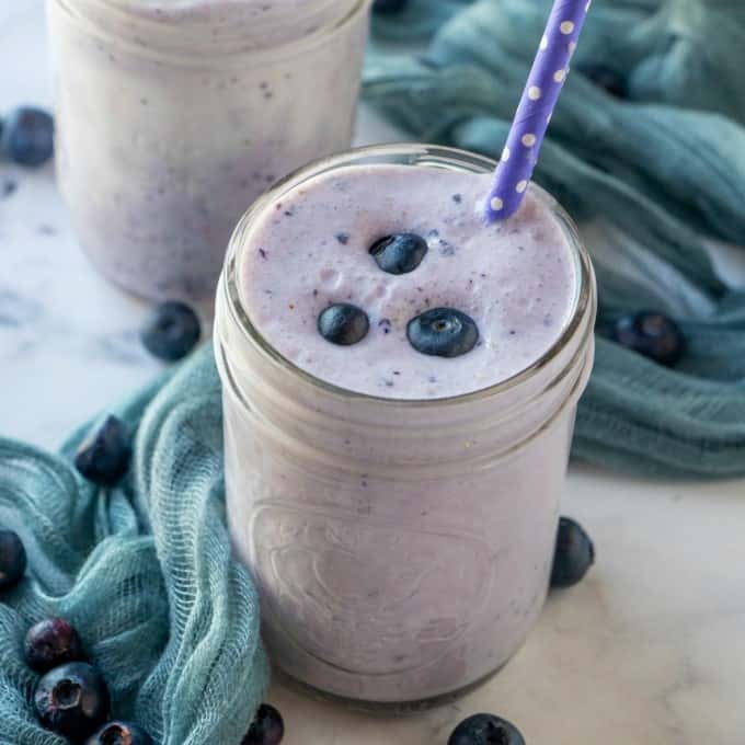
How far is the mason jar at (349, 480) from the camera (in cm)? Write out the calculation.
Edges: (406, 143), (406, 701)
Physical size ≈ 12.4 cm
Apparent size = 701 − 143 = 558 px
Focal length ≈ 2100 px
Distance = focal length × physical size ÷ apparent size = 2100 × 12.4 ÷ 558 = 46.7 cm
